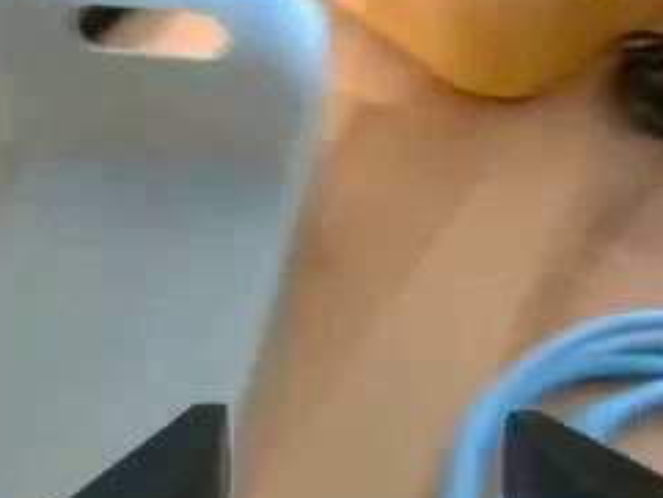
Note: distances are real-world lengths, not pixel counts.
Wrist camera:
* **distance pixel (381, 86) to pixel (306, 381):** 5.7 in
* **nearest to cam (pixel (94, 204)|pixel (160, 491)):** pixel (160, 491)
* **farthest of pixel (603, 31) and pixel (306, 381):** pixel (603, 31)
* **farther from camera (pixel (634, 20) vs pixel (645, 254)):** pixel (634, 20)
